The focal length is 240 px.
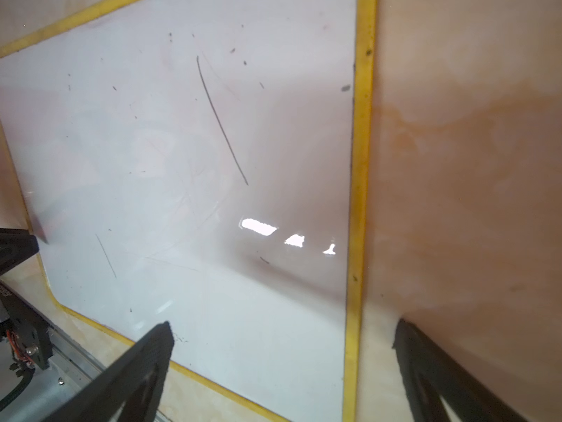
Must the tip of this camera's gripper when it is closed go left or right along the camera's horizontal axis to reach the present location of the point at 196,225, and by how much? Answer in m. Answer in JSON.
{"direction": "left", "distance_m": 0.047}

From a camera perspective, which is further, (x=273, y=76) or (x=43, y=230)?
(x=43, y=230)

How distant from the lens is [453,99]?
7.4 centimetres

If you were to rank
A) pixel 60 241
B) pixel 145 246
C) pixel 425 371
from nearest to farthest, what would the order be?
pixel 425 371
pixel 145 246
pixel 60 241

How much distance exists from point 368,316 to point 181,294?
113 mm

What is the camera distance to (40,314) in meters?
0.270

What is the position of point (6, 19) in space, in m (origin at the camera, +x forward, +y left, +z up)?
(0.158, 0.189, 0.122)

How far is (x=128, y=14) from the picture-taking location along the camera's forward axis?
0.374 feet

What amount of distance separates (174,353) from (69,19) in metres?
0.208

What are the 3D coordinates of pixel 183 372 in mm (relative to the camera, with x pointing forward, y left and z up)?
(175, 72, -110)

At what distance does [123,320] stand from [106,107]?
5.96 inches

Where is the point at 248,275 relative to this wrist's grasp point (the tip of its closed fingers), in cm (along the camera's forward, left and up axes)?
(3.0, 1.7, 1.7)

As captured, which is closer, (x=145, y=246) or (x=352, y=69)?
(x=352, y=69)

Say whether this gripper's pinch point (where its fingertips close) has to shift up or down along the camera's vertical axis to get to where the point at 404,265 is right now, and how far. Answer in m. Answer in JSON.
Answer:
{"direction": "up", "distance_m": 0.029}

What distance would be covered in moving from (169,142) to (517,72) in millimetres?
138

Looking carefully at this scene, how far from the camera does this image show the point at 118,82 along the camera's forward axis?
0.128 m

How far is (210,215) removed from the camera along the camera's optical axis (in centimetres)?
12.5

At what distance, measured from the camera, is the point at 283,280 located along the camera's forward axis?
118 mm

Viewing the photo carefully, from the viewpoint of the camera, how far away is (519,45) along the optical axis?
6.5cm

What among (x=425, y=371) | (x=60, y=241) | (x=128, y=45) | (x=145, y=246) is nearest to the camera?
(x=425, y=371)

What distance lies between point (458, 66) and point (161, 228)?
155 millimetres

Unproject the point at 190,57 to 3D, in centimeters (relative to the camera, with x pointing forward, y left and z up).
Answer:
(10.5, 4.1, 6.5)

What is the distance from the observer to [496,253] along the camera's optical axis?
80 millimetres

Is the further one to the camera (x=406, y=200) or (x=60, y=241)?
(x=60, y=241)

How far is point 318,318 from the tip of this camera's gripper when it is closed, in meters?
0.027

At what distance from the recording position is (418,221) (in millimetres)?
87

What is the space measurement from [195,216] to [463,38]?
0.420ft
